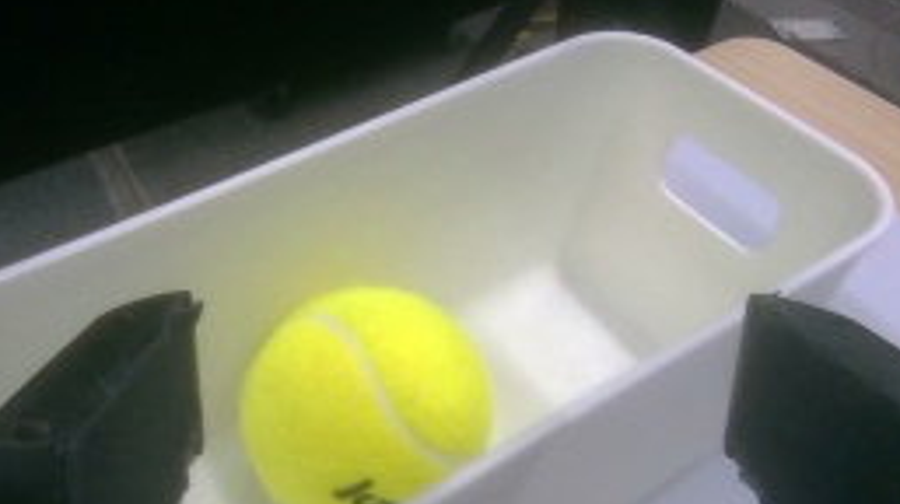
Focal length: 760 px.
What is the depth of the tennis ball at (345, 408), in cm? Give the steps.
Physical size ≈ 6.2 cm
Opposite edges: (256, 468), (460, 332)
Size in the image = √((460 − 256)² + (468 − 332)²) = 245 px
Distance from the camera = focal length × physical size / size in the image = 760 × 6.2 / 245 = 19.2 cm
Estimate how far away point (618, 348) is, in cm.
26.3
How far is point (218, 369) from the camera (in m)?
0.21
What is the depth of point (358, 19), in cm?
125.3
